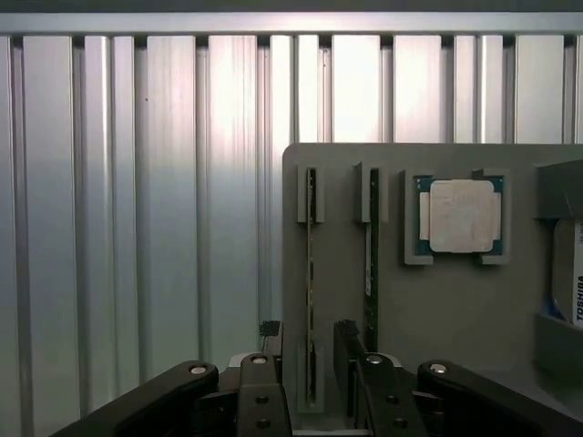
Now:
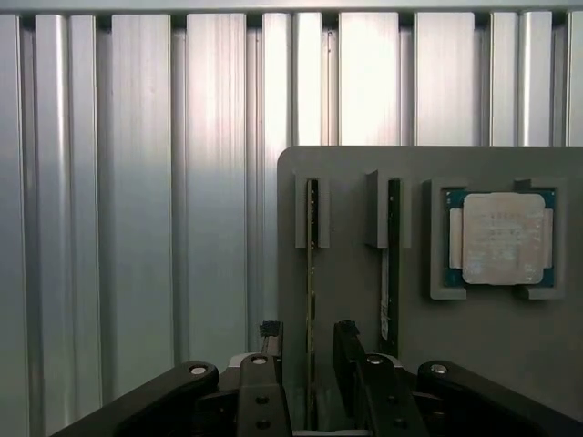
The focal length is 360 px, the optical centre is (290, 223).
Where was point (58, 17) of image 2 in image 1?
[103, 38]
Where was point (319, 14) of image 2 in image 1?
[316, 36]
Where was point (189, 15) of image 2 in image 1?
[210, 37]
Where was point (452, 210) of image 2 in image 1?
[421, 194]
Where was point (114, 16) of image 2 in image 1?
[149, 37]
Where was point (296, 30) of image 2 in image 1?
[297, 49]
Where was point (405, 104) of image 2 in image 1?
[386, 109]
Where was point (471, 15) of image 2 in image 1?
[438, 37]
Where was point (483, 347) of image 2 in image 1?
[448, 304]
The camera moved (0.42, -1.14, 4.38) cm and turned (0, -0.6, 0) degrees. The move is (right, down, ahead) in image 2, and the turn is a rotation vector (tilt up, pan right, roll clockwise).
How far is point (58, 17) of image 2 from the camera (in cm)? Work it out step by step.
Same point in image 1: (103, 38)
Lens distortion: small
With the camera's turn undone = (103, 38) rotated by (0, 0.6, 0) degrees = (108, 39)
Parallax in x = 108 − 58 = 50 px
Pixels from centre = 108 − 290 = -182 px
Depth = (focal length × move right − pixels from centre × move ahead) ÷ parallax = (360 × 0.42 − (-182) × 4.38) ÷ 50 = (151.2 − (-797.16)) ÷ 50 = 948.36 ÷ 50 = 19.0 cm
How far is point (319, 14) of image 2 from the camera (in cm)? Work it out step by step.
Same point in image 1: (316, 36)
Lens distortion: small
With the camera's turn undone = (316, 36) rotated by (0, 0.6, 0) degrees = (320, 36)
Parallax in y = 36 − 14 = 22 px
Pixels from centre = 36 − 223 = -187 px
Depth = (focal length × move down − pixels from centre × move ahead) ÷ parallax = (360 × (-1.14) − (-187) × 4.38) ÷ 22 = (-410.4 − (-819.06)) ÷ 22 = 408.66 ÷ 22 = 18.6 cm
